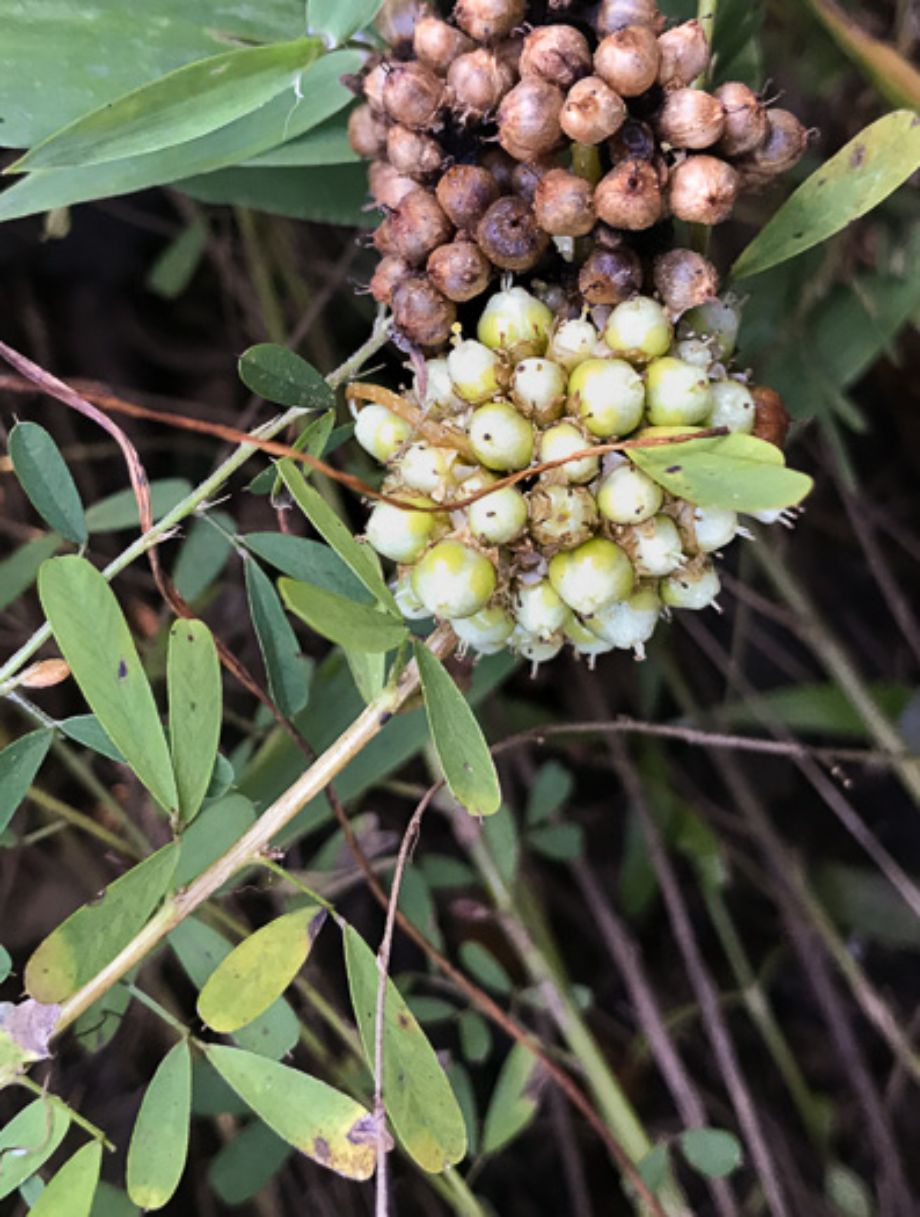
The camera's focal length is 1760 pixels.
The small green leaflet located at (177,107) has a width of 0.5 centimeters.
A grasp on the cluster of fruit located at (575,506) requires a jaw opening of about 3.2 centimeters.
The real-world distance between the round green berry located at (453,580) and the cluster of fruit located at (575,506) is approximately 1.0 centimeters.
